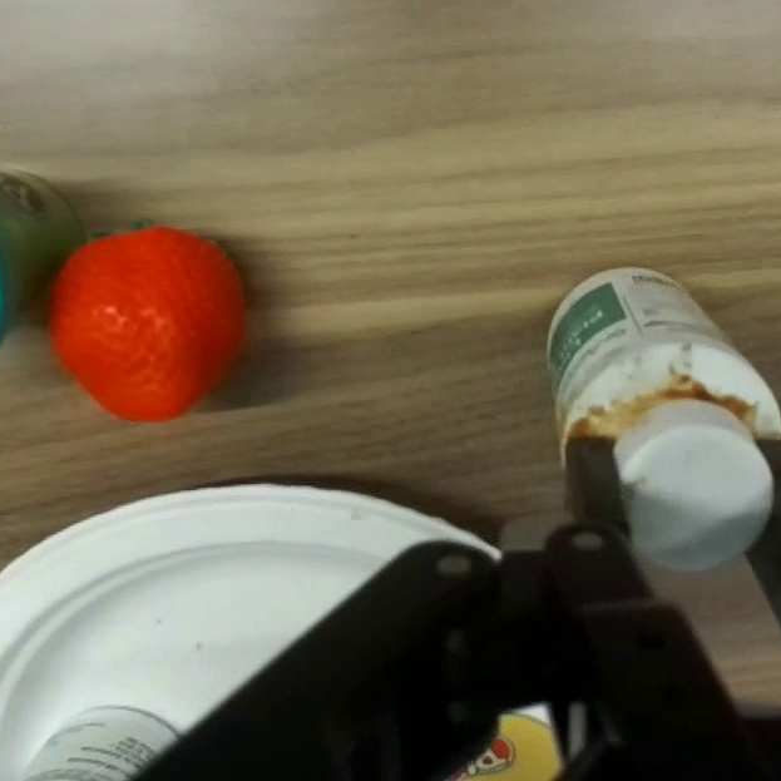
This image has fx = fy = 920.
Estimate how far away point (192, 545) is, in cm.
24.0
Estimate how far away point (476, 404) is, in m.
0.251
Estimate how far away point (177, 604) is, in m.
0.266
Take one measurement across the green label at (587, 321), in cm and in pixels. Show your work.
Physical span ≈ 2.4 cm
Endpoints: (547, 363), (616, 293)
Span in pixels = √((616 − 547)² + (363 − 293)²) = 98 px
